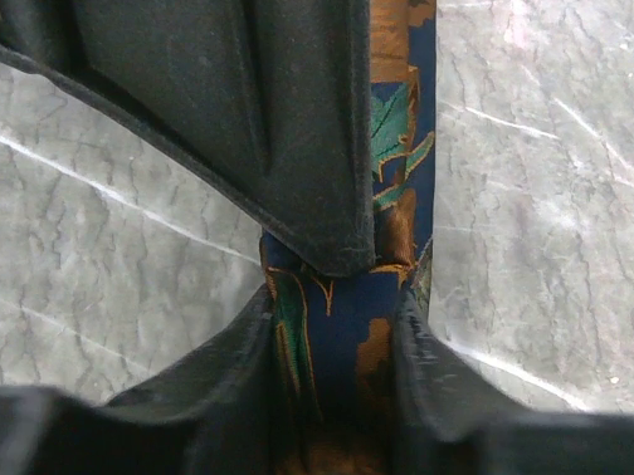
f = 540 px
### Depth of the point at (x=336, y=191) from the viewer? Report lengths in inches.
4.0 in

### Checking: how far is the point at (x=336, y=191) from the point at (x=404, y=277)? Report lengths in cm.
3.6 cm

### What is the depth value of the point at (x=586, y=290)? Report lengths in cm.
15.7 cm

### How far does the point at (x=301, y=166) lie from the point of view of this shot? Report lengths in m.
0.099 m

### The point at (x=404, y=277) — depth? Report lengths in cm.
12.7 cm

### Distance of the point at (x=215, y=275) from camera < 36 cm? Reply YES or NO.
YES

